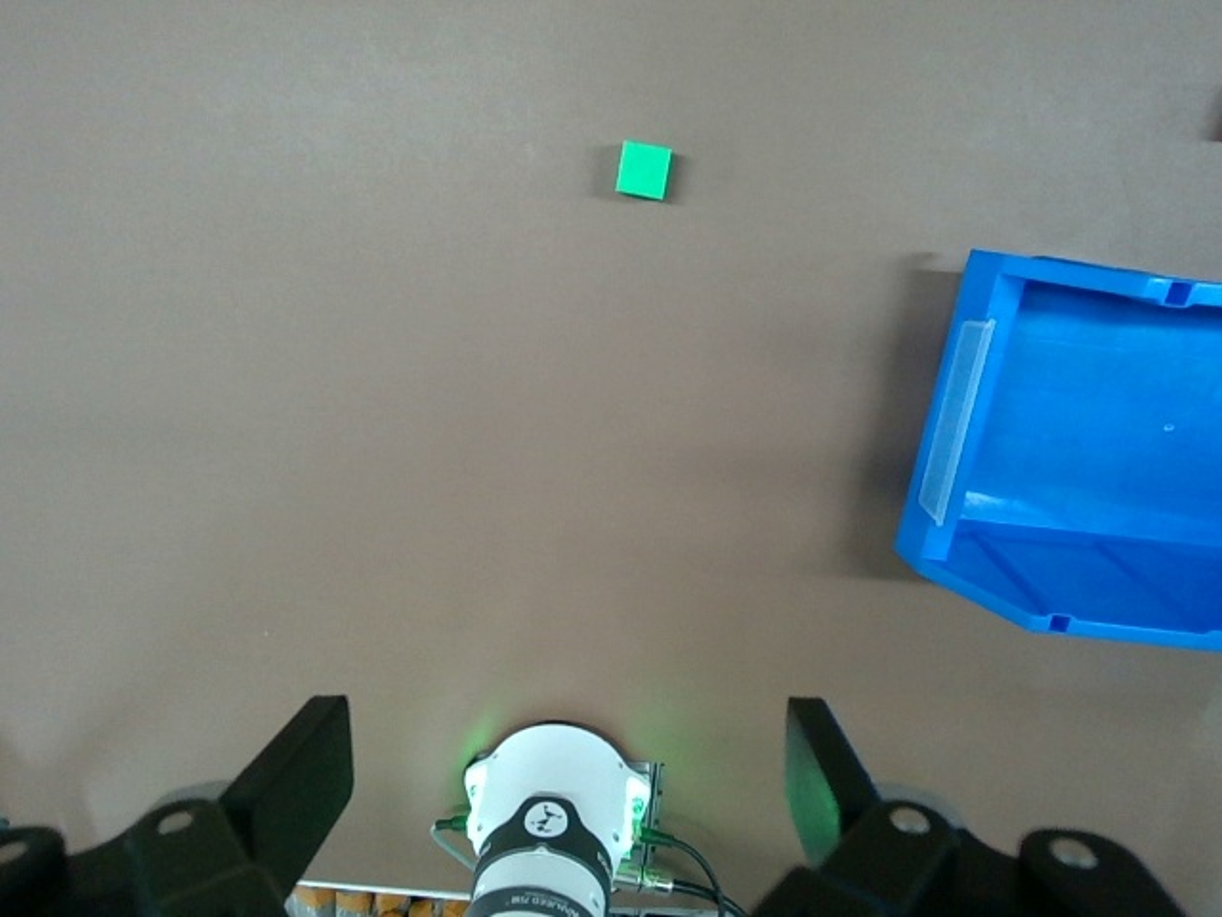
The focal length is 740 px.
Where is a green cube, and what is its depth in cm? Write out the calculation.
Position in the image: (642, 161)
Endpoints: (639, 195), (648, 144)
Size in the image = √((648 − 639)² + (195 − 144)²) = 52 px
Actual size ≈ 3.5 cm
Depth = focal length × actual size ÷ size in the image = 740 × 3.5 ÷ 52 = 49.8 cm
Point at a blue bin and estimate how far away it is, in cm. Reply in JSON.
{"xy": [1062, 507], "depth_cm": 62.5}
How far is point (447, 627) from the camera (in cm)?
70.4
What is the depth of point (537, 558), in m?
0.674
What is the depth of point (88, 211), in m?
0.590
